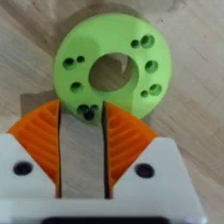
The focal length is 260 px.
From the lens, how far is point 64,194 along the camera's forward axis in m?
0.261

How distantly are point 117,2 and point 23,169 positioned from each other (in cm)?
13.7

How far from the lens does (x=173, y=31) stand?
0.210 m

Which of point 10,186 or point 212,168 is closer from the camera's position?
point 10,186

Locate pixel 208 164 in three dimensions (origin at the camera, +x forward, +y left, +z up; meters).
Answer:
(0.279, -0.097, -0.054)

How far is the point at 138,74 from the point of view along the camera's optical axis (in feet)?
0.668

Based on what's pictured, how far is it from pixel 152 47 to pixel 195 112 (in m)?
0.087

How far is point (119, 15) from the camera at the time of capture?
0.587 feet

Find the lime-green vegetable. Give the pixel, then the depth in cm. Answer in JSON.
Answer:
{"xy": [113, 66], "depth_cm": 21.3}

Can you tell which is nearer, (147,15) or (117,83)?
(147,15)

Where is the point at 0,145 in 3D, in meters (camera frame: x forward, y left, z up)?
(0.149, 0.067, -0.021)

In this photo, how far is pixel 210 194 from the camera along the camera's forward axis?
0.297m

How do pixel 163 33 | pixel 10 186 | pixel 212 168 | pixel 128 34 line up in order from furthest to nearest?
1. pixel 212 168
2. pixel 163 33
3. pixel 128 34
4. pixel 10 186

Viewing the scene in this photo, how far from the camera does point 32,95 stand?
211mm

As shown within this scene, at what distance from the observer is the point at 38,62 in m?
0.200

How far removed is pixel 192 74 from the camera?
231mm

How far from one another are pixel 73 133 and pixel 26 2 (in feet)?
0.381

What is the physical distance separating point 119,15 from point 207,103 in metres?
0.121
